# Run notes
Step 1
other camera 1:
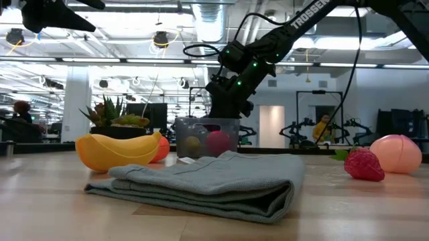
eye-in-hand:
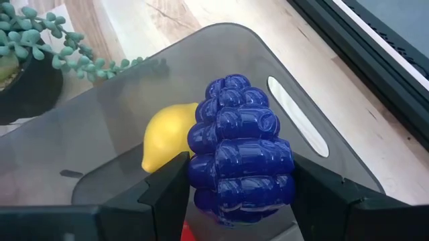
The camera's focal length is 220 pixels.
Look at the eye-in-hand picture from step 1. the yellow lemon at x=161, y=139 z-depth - 0.15 m
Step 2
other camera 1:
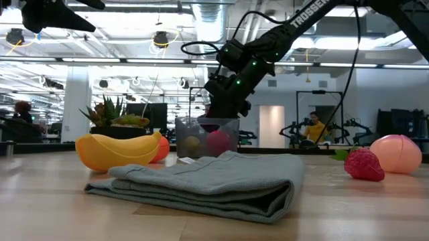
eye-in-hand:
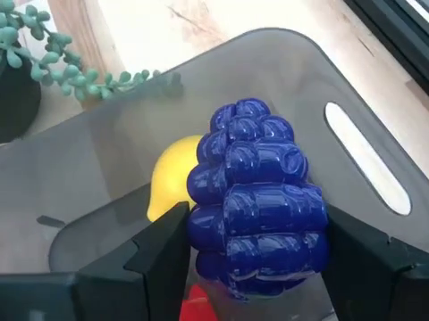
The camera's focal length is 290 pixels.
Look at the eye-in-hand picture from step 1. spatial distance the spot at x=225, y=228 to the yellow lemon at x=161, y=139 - 0.08 m
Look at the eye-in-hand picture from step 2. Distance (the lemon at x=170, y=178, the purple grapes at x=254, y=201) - 0.08 m
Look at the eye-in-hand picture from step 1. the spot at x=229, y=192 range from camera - 0.07 m
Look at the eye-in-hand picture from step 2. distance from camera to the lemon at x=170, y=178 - 0.15 m
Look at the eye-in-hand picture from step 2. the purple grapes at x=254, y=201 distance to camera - 0.08 m
